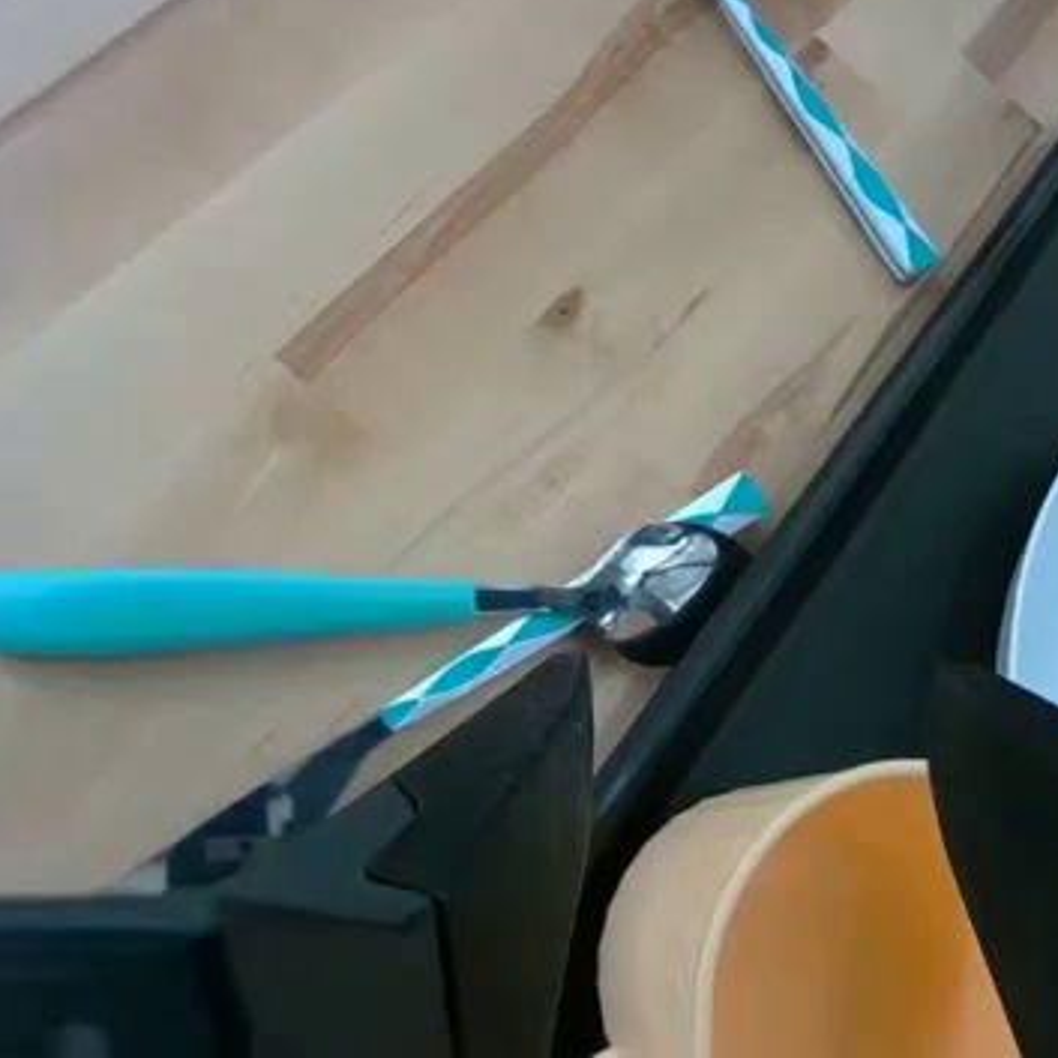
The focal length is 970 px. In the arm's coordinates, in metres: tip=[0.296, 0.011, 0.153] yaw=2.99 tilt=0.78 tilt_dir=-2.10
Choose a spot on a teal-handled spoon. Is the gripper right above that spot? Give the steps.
Teal-handled spoon: at (220, 612)
Spot straight below the gripper: (509, 806)
Error right in the image ≈ -0.073 m
Error up in the image ≈ 0.040 m
Image right, in the arm's axes = (cos(yaw), sin(yaw)) = (cos(2.99), sin(2.99)) = (-0.989, 0.151)
Image up, in the arm's axes = (-sin(yaw), cos(yaw)) = (-0.151, -0.989)
Move = error right · image right + error up · image up = -0.073 · (-0.989, 0.151) + 0.040 · (-0.151, -0.989) = (0.066, -0.051) m
Goal = tip + move = (0.296, 0.011) + (0.066, -0.051) = (0.362, -0.040) m
Length of the move = √(0.066² + (-0.051)²) = 0.083 m
Lined up (within 0.02 m)? 0.083 ≥ 0.02, so no
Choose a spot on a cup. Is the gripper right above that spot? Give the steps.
Cup: at (816, 909)
Spot straight below the gripper: (509, 806)
Error right in the image ≈ 0.074 m
Error up in the image ≈ -0.024 m
Image right, in the arm's axes = (cos(yaw), sin(yaw)) = (cos(2.99), sin(2.99)) = (-0.989, 0.151)
Image up, in the arm's axes = (-sin(yaw), cos(yaw)) = (-0.151, -0.989)
Move = error right · image right + error up · image up = 0.074 · (-0.989, 0.151) + (-0.024) · (-0.151, -0.989) = (-0.070, 0.035) m
Goal = tip + move = (0.296, 0.011) + (-0.070, 0.035) = (0.226, 0.046) m
Length of the move = √((-0.070)² + 0.035²) = 0.078 m
Lined up (within 0.02 m)? 0.078 ≥ 0.02, so no
